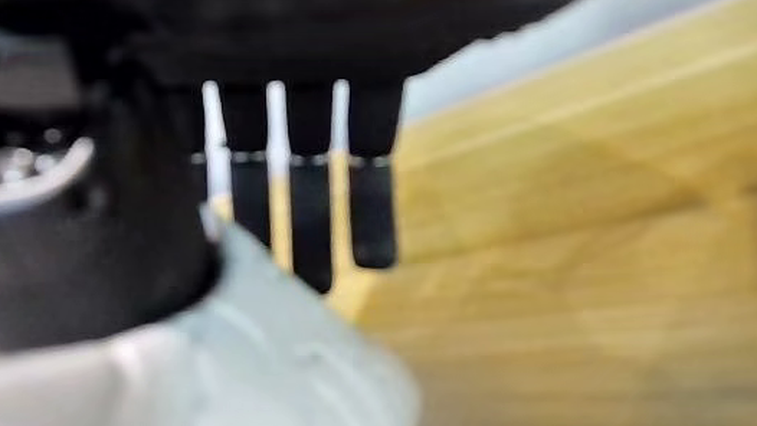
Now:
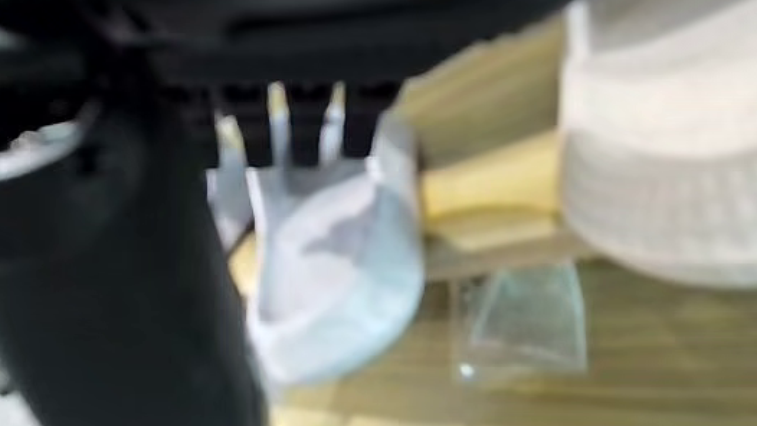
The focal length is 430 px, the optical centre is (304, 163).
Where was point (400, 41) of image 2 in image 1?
on the gripper
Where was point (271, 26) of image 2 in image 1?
on the gripper
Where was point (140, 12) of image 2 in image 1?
on the gripper
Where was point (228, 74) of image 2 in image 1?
on the gripper
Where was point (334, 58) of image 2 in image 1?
on the gripper
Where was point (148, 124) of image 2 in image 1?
on the gripper
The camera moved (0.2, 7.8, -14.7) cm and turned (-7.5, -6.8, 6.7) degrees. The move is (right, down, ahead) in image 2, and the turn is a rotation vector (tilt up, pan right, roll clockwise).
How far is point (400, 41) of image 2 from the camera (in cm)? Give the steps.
Match in image 1: it moves with the camera, so can't triangulate
Estimated depth ≈ 6.0 cm
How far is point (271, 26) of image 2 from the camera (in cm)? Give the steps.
Match in image 1: it moves with the camera, so can't triangulate
Estimated depth ≈ 5.5 cm
